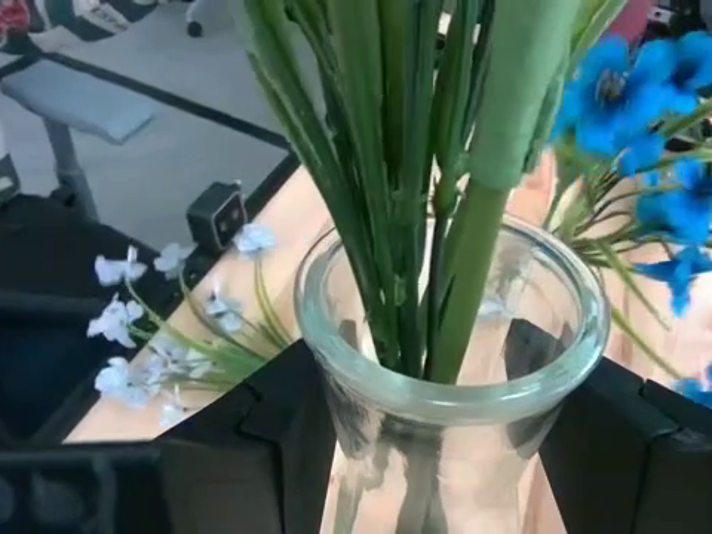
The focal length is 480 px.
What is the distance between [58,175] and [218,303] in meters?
0.69

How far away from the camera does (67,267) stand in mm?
755

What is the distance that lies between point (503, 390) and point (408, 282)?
0.89 inches

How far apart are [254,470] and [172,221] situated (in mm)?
1590

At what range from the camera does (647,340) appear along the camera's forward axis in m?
0.44

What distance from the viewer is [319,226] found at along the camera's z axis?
494mm

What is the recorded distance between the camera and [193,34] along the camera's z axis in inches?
86.51

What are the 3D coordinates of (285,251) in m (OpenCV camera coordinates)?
(-0.066, -0.015, 0.470)

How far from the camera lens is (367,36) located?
0.06 metres

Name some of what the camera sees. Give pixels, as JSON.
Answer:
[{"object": "glass vase", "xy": [445, 402]}]

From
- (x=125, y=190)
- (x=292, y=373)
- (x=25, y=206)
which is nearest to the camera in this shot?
(x=292, y=373)

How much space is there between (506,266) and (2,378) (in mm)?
813

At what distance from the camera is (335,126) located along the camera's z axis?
69 mm

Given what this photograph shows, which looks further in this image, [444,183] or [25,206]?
[25,206]

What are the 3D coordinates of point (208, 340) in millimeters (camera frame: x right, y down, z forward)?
(-120, 60, 410)

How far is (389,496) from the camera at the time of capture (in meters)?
0.09

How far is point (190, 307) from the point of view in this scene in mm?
425
